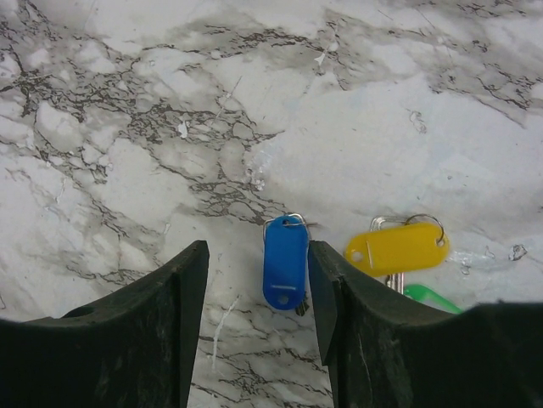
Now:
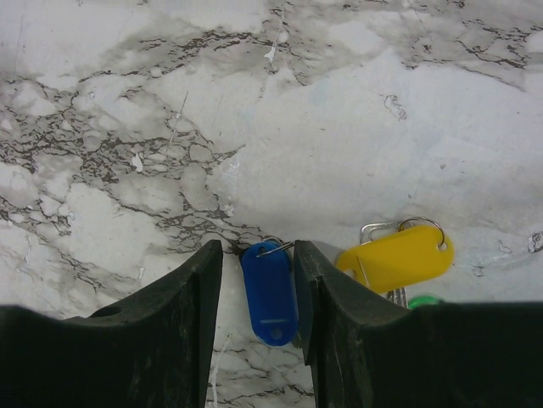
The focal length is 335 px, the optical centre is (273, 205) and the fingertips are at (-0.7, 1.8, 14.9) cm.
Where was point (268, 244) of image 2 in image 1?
[292, 218]
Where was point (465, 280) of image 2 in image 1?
[453, 276]
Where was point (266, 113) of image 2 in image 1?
[308, 107]
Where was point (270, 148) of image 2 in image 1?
[305, 137]
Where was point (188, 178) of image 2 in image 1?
[228, 151]
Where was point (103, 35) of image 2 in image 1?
[174, 14]
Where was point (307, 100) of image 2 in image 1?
[345, 103]
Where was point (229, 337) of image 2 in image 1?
[238, 298]
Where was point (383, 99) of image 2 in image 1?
[409, 114]
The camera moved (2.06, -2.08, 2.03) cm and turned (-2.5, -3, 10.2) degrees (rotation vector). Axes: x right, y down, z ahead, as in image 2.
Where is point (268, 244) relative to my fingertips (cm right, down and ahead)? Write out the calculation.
In image 1: (292, 218)
Lens distortion: small
Corrected for the turn = (292, 218) rotated by (2.5, 3, -10.2) degrees = (310, 198)
Disparity in y = 198 - 244 = -46 px
Pixels from centre = 198 - 205 = -7 px
Depth = (focal length * move down - pixels from centre * move ahead) / disparity = (335 * (-2.08) - (-7) * 2.03) / (-46) = (-696.8 - (-14.21)) / (-46) = -682.59 / (-46) = 14.8 cm
Right of the camera = (x - centre x) * depth / focal length = (268 - 273) * 14.8 / 335 = -0.2 cm
Down from the camera = (y - centre y) * depth / focal length = (244 - 205) * 14.8 / 335 = 1.7 cm
Offset = (right, down, depth) - fingertips = (-0.2, 1.7, 14.8) - (-0.7, 1.8, 14.9) = (0.5, -0.1, -0.1) cm
If I closed now, would that point be between the fingertips? yes
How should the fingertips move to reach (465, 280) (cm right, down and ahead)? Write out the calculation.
In image 1: (453, 276)
Lens distortion: small
Corrected for the turn = (453, 276) rotated by (2.5, 3, -10.2) degrees = (484, 228)
Disparity in y = 228 - 280 = -52 px
Pixels from centre = 228 - 205 = 23 px
Depth = (focal length * move down - pixels from centre * move ahead) / disparity = (335 * (-2.08) - 23 * 2.03) / (-52) = (-696.8 - 46.69) / (-52) = -743.49 / (-52) = 14.3 cm
Right of the camera = (x - centre x) * depth / focal length = (465 - 273) * 14.3 / 335 = 8.2 cm
Down from the camera = (y - centre y) * depth / focal length = (280 - 205) * 14.3 / 335 = 3.2 cm
Offset = (right, down, depth) - fingertips = (8.2, 3.2, 14.3) - (-0.7, 1.8, 14.9) = (8.9, 1.4, -0.6) cm
If I closed now, would that point be between the fingertips? no
